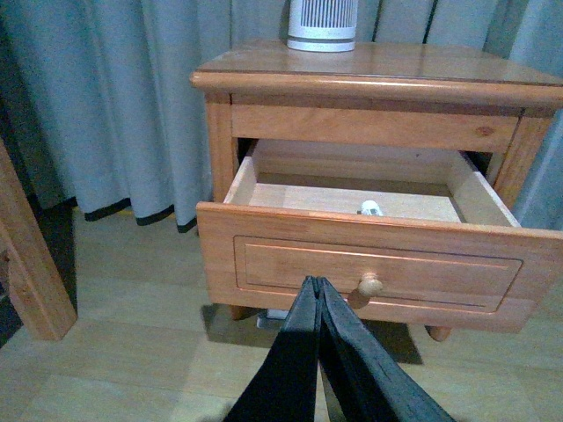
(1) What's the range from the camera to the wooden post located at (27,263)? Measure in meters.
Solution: 0.577 m
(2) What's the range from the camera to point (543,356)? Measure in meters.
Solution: 0.671 m
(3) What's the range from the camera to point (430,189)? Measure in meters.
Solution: 0.606 m
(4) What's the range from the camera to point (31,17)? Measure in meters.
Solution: 0.699 m
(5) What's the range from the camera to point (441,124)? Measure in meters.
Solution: 0.454 m
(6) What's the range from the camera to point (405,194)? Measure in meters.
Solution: 0.591 m
